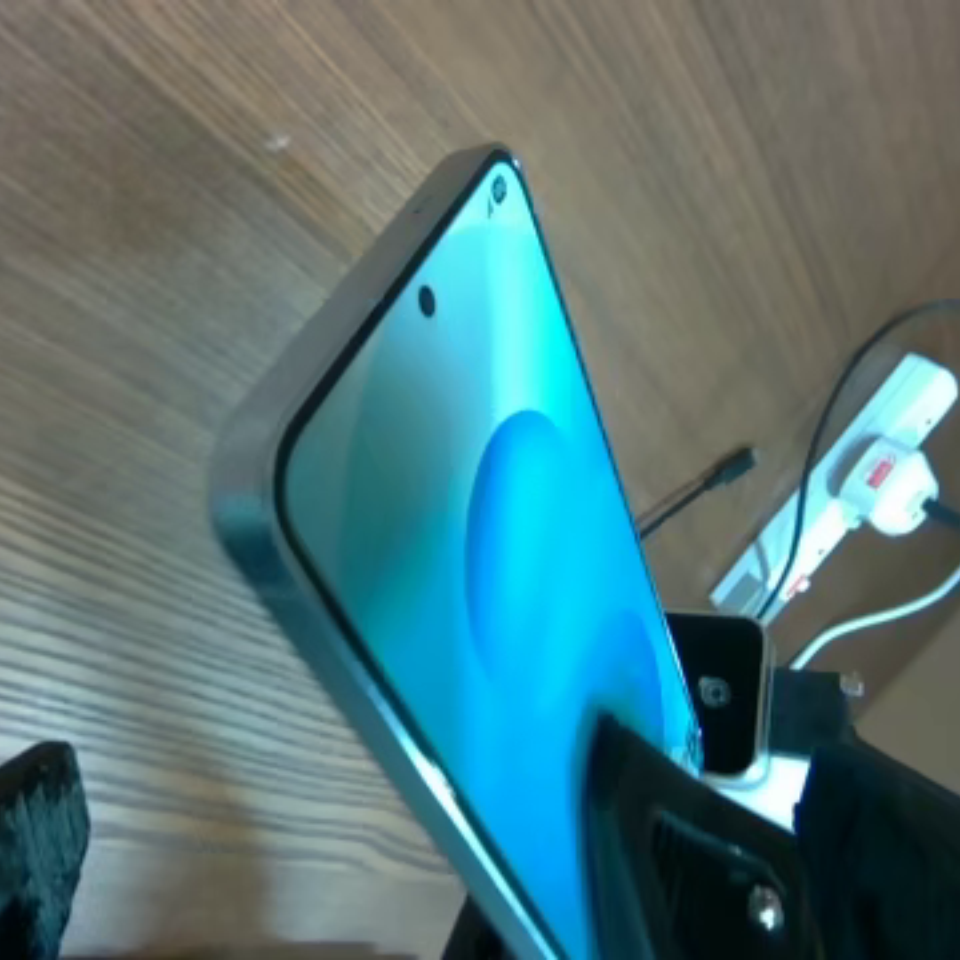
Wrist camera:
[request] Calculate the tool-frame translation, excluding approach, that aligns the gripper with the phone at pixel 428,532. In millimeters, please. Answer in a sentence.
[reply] To line the gripper up with the phone at pixel 428,532 in its own frame, it should move 1 millimetre left and 28 millimetres up.
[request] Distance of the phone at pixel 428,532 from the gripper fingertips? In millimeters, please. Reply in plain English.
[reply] Straight-line range from the fingertips to the phone at pixel 428,532: 29 millimetres.
